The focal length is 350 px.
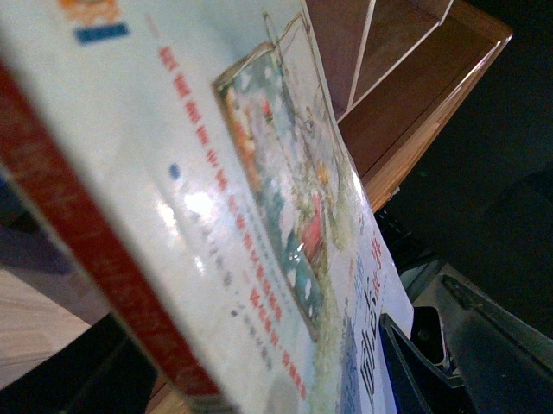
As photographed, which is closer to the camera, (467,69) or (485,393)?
(485,393)

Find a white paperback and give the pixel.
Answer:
[216, 197]

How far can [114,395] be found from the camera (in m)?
0.069

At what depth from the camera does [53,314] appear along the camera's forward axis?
53.2 cm

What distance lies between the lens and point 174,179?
60mm

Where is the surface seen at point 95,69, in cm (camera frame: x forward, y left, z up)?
(5.0, 2.6, 2.1)

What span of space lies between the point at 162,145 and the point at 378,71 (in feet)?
2.505

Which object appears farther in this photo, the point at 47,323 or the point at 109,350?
the point at 47,323

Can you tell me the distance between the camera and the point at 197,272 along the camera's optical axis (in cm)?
6.1

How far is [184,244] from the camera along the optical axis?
60mm

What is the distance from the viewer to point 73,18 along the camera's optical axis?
1.87 inches

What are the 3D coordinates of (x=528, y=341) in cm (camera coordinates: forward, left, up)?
(7.3, -5.4, -2.8)

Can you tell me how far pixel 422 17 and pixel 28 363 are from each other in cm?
98.0

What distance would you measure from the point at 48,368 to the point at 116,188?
3.8 centimetres

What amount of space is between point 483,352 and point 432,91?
923 millimetres

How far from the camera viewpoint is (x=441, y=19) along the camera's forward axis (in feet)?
2.600

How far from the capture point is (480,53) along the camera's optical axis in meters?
0.890

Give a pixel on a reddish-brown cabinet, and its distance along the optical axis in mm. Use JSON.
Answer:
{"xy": [415, 112], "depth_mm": 856}

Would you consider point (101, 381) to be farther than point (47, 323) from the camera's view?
No
